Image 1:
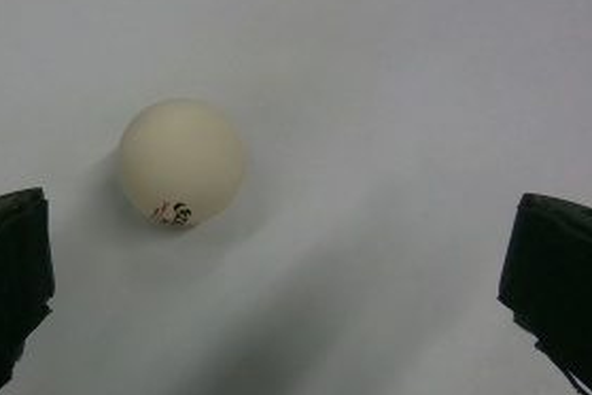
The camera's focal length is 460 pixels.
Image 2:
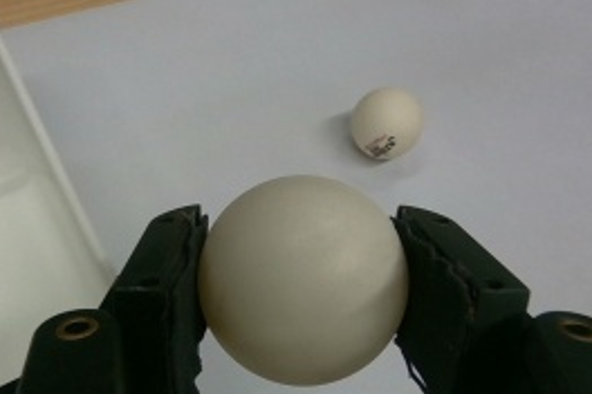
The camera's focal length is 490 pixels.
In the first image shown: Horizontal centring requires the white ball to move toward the right.
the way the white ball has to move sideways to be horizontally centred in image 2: left.
